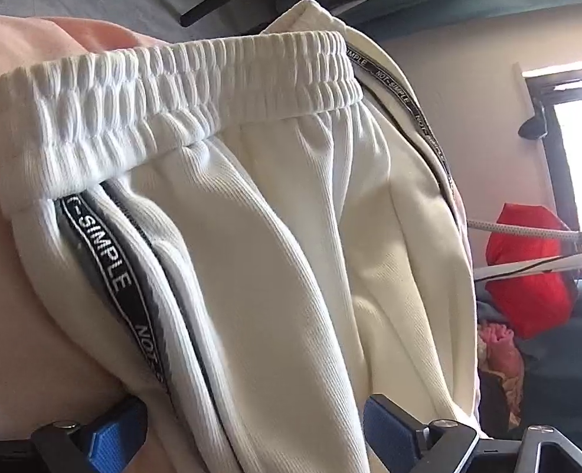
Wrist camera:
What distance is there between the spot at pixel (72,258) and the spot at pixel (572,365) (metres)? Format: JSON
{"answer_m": 1.77}
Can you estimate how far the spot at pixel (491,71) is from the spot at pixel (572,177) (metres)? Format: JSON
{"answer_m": 0.53}
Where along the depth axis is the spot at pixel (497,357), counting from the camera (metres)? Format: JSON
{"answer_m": 1.34}
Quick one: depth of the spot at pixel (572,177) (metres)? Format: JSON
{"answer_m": 1.53}
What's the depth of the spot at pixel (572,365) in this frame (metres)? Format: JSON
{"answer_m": 1.39}
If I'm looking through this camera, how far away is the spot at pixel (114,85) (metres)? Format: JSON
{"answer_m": 0.13}
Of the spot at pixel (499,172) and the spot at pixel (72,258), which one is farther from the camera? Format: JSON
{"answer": "spot at pixel (499,172)"}
